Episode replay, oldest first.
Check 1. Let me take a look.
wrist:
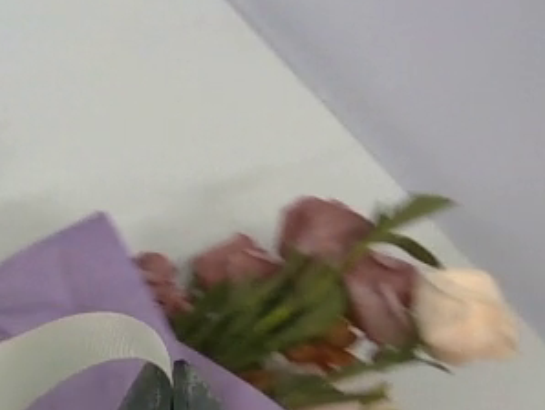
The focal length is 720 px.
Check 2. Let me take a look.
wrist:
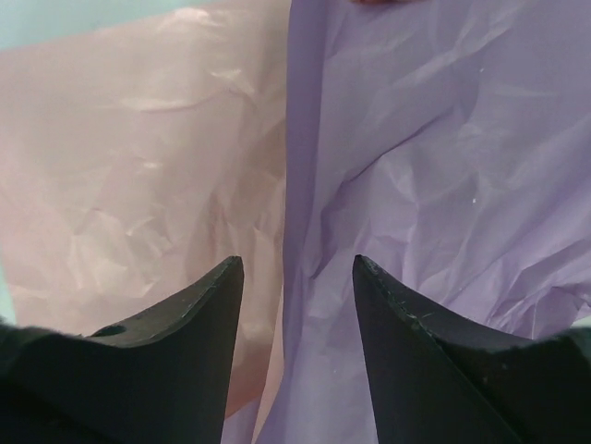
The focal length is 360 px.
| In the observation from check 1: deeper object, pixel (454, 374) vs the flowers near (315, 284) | pixel (454, 374) |
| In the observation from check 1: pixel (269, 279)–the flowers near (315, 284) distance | 22 millimetres |
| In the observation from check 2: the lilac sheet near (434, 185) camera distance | 213 millimetres |
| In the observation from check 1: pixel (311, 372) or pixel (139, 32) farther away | pixel (139, 32) |
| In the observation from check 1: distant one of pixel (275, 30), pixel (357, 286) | pixel (275, 30) |
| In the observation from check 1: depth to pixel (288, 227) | 378 millimetres |
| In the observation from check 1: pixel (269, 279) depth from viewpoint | 350 millimetres |
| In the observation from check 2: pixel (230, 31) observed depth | 263 millimetres |
